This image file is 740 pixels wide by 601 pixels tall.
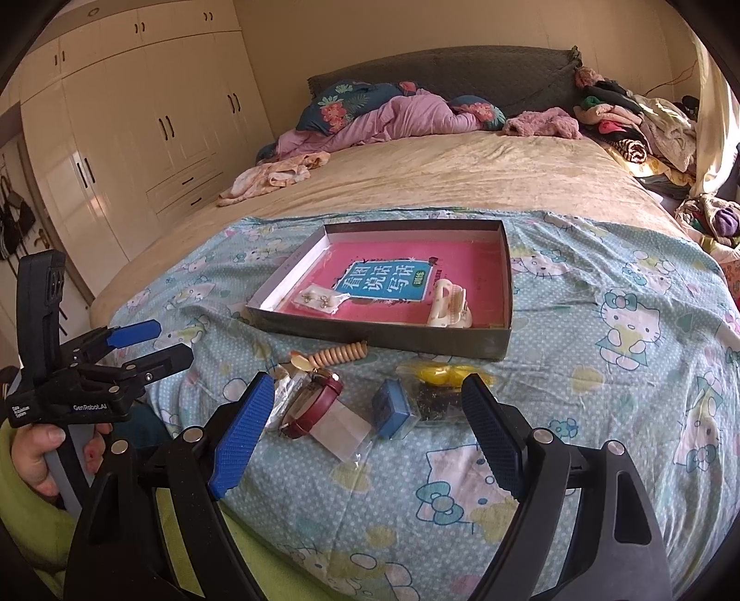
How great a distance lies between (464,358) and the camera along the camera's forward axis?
0.849ft

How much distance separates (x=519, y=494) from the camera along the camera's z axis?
59 millimetres

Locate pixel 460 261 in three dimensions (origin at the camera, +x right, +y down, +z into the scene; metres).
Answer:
(0.128, -0.058, 0.375)

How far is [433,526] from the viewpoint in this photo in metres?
0.155

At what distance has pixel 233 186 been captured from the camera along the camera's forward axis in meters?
1.073

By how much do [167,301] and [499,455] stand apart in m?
0.622

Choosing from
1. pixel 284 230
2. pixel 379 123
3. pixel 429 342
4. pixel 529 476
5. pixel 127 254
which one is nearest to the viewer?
pixel 529 476

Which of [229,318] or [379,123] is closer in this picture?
[229,318]

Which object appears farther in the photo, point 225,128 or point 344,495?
point 225,128

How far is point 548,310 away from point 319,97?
158.8cm

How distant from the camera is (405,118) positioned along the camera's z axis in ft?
4.194

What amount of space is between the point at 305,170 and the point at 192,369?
0.988 m

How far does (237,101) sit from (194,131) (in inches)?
24.41

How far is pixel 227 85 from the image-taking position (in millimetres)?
1890

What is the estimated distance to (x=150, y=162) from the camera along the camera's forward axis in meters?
1.512

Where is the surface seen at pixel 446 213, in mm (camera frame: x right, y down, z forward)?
(147, -167, 496)

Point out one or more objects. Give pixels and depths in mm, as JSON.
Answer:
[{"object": "small blue box", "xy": [391, 407], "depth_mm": 207}]

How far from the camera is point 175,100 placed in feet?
4.892
